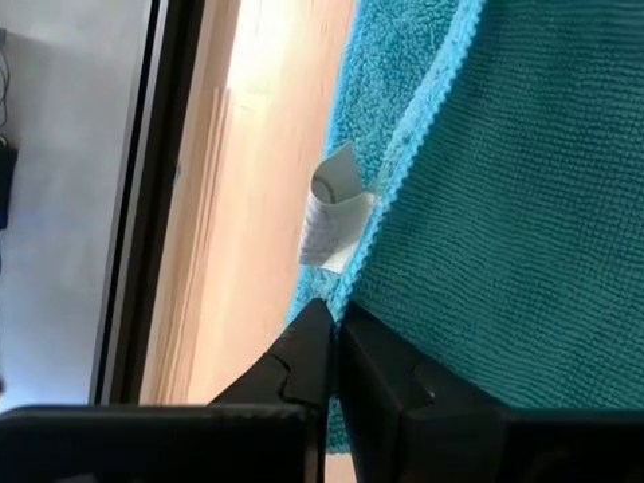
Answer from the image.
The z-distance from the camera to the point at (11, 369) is 2.11 meters.
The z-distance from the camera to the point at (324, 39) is 0.18 meters.
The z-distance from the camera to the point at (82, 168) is 1.77 meters.
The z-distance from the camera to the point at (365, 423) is 0.08 meters.
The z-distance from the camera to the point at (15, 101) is 2.07 meters.
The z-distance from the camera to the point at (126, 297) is 0.22 meters.
